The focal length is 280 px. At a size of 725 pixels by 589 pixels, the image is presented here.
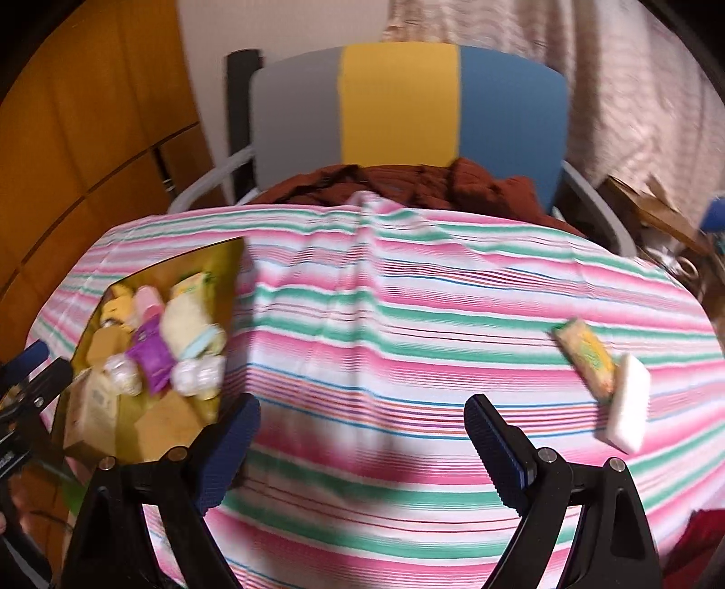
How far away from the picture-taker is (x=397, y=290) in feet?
1.006

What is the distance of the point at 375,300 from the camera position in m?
0.286

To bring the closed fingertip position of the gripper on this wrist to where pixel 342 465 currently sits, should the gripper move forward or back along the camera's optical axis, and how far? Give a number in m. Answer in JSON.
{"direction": "forward", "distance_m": 0.063}

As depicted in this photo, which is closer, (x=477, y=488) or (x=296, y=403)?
(x=477, y=488)

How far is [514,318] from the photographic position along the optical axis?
0.275 m

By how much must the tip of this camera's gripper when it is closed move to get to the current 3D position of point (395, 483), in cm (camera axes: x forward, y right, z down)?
(5.2, 2.5, 8.8)

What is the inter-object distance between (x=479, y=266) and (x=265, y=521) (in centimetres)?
34.9

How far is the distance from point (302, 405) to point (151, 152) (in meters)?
1.325

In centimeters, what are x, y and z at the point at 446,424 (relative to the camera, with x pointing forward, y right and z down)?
(21.1, 7.0, 8.8)

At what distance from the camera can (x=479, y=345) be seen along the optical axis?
258 mm

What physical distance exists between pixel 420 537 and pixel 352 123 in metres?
0.993

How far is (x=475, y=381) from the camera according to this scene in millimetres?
235

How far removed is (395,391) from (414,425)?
35 millimetres

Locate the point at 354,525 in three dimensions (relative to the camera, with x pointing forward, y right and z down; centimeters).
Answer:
(16.0, -0.5, 15.0)

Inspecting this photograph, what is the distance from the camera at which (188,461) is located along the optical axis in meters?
0.064

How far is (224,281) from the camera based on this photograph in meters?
0.341

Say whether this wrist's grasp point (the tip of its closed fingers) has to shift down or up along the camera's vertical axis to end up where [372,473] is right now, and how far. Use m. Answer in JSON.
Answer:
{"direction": "down", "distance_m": 0.081}

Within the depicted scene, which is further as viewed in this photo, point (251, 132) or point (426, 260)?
point (251, 132)

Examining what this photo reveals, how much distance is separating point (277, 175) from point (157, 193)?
60.7 centimetres

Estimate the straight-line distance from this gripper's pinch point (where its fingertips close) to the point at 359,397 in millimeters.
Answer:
101

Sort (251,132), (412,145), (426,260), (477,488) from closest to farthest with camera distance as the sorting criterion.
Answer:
(477,488), (426,260), (412,145), (251,132)

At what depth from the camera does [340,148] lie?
2.685ft

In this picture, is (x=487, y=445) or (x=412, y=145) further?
(x=412, y=145)

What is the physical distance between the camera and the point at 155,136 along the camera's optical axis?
79.2cm

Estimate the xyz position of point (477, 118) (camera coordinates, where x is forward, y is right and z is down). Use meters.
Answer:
(0.638, 0.356, -0.605)

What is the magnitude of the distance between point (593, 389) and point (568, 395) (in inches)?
1.43

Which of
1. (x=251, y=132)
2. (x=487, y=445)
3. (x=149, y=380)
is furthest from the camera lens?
(x=251, y=132)
